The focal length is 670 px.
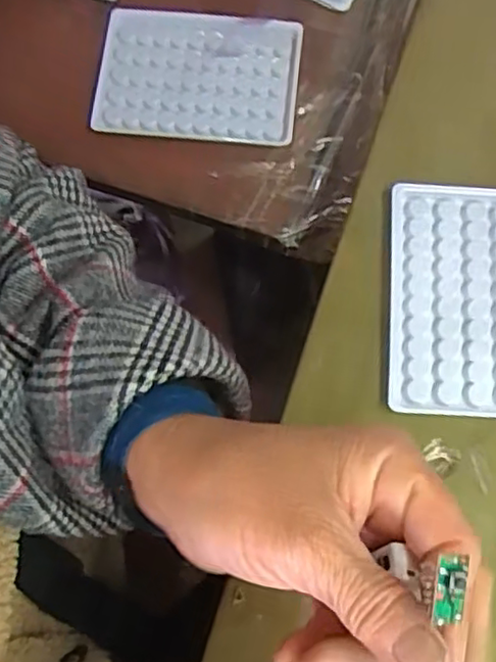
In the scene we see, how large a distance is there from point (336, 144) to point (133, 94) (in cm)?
13.7

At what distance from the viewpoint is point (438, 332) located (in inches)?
13.85

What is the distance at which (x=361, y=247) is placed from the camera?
36.9cm

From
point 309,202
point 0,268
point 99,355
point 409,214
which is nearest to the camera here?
point 99,355

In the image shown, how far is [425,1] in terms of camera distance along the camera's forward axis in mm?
422

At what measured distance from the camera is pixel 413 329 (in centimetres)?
35.4

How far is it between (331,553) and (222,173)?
0.30m

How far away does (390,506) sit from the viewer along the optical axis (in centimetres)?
21.5

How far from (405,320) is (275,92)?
190mm

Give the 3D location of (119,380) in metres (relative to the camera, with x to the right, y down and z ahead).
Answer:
(-0.049, 0.019, 0.258)

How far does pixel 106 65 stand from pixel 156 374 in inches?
11.45

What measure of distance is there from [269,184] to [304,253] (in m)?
0.05

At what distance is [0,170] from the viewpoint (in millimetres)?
332

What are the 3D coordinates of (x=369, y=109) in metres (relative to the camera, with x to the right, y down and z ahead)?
(0.080, -0.142, 0.440)

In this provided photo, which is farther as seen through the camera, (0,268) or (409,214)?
(409,214)

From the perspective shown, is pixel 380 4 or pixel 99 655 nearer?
pixel 99 655

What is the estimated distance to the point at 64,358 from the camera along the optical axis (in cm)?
27.1

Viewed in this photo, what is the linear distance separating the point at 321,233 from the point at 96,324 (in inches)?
7.71

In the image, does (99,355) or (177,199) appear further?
(177,199)

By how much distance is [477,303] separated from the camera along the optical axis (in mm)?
357

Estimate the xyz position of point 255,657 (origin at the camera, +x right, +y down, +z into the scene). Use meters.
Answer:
(0.004, 0.156, 0.309)

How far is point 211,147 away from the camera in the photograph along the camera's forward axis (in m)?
0.45

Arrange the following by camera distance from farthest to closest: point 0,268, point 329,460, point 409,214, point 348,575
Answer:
point 409,214
point 0,268
point 329,460
point 348,575
